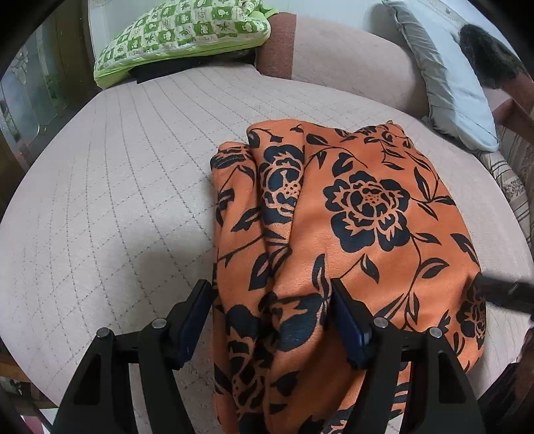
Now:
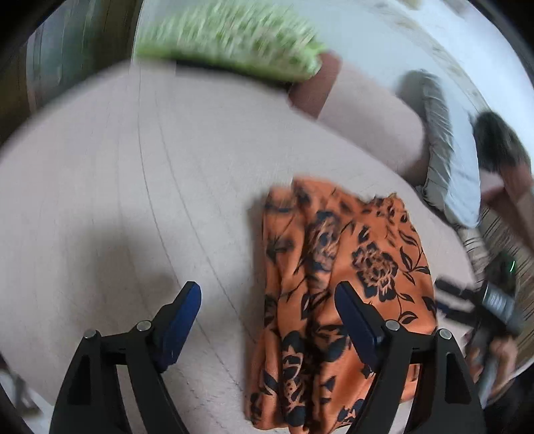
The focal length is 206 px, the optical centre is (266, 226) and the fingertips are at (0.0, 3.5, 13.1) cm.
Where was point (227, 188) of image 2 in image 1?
[183, 164]
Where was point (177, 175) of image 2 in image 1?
[135, 169]
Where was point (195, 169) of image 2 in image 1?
[151, 158]
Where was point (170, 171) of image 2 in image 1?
[129, 167]
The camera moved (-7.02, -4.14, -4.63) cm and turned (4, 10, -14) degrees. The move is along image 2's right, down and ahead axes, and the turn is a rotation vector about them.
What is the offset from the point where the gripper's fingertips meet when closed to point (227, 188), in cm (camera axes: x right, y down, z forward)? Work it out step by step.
In image 1: (183, 164)
Lens distortion: too large to triangulate
Depth by eye ≈ 23.8 cm
Right of the camera = (x - centre x) · depth / focal length = (227 - 266) · 23.8 / 206 = -4.5 cm
Down from the camera = (y - centre y) · depth / focal length = (188 - 226) · 23.8 / 206 = -4.4 cm
From the fingertips = (right, down, depth) - fingertips = (-4.5, -4.4, 23.8) - (0.0, 3.5, 13.1) = (-4.5, -7.9, 10.7) cm
Between the fingers? no
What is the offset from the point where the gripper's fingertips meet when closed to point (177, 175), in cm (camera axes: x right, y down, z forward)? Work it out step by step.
In image 1: (135, 169)
Lens distortion: too large to triangulate
Depth by eye ≈ 21.7 cm
Right of the camera ≈ -10.3 cm
Down from the camera ≈ -5.9 cm
From the fingertips = (right, down, depth) - fingertips = (-10.3, -5.9, 21.7) - (0.0, 3.5, 13.1) = (-10.3, -9.4, 8.6) cm
Between the fingers? no
